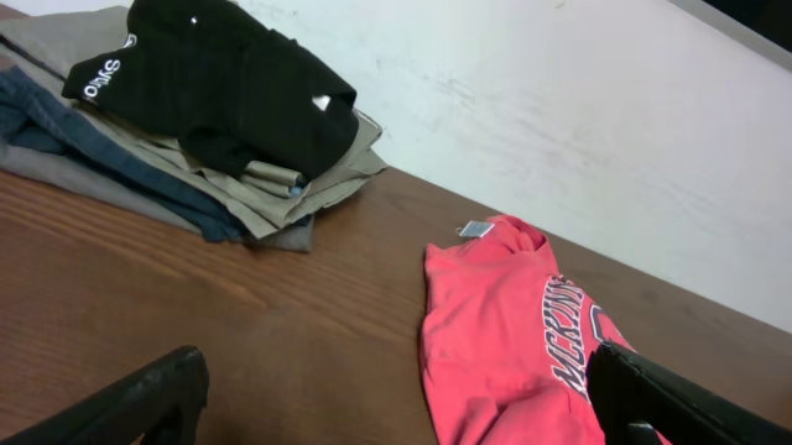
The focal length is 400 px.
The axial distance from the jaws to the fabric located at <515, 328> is 0.23 m.
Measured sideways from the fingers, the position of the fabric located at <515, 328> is 0.11 m right.
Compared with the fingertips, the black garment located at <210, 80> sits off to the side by 0.15 m left.
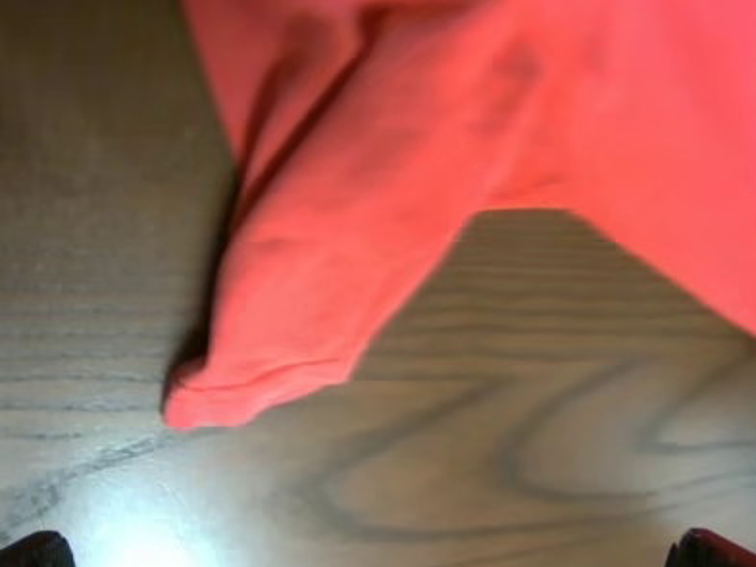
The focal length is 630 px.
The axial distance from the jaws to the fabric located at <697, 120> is 0.24 m.
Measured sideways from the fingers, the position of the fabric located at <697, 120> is 0.15 m right.
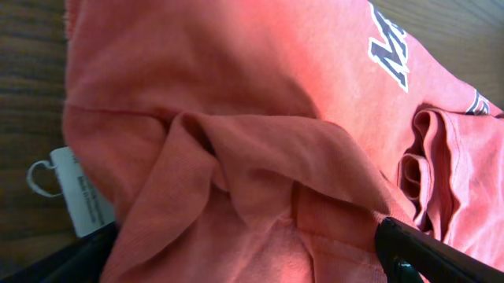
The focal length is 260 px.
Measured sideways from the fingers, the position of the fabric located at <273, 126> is 0.01 m right.
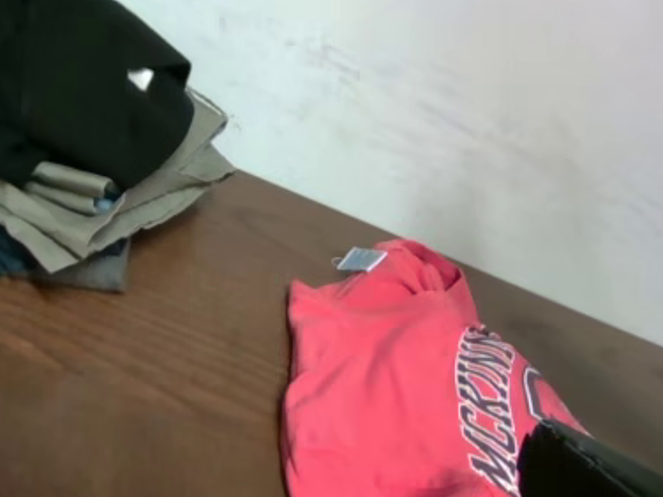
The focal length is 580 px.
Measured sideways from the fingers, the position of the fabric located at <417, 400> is 0.11 m right.
